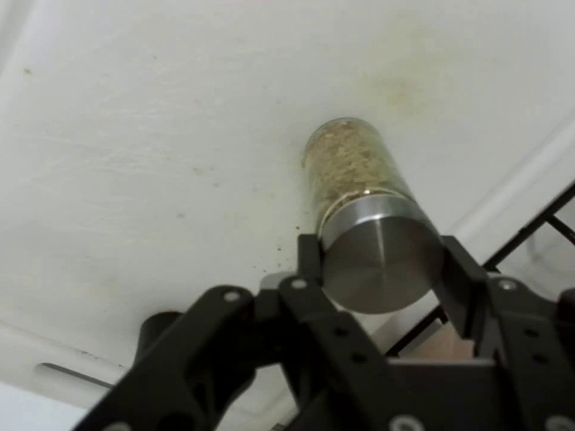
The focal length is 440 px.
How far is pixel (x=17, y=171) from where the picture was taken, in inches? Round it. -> 9 in
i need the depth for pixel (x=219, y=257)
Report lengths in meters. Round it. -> 0.26 m
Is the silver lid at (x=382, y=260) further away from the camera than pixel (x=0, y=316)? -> no
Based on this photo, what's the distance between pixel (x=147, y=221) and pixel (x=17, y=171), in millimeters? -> 67 mm
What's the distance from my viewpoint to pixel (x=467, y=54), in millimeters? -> 219 mm
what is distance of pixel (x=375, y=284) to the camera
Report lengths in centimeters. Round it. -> 15 cm
